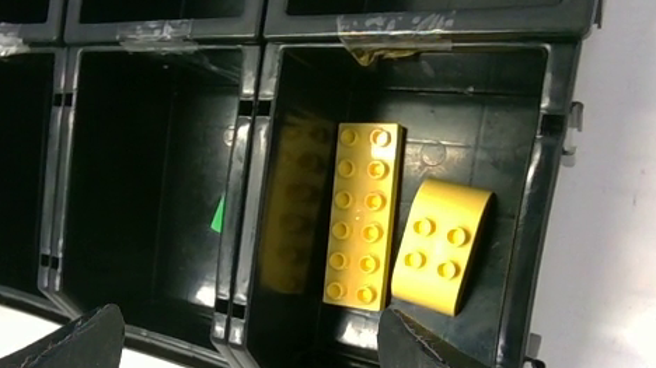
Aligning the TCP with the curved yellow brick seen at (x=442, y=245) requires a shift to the right.
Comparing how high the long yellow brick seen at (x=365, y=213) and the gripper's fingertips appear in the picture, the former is higher.
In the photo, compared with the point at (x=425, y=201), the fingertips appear lower.
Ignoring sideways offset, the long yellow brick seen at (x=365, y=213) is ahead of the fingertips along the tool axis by 11.6 centimeters.
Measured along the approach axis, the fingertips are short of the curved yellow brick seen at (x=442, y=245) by 8.4 centimeters.
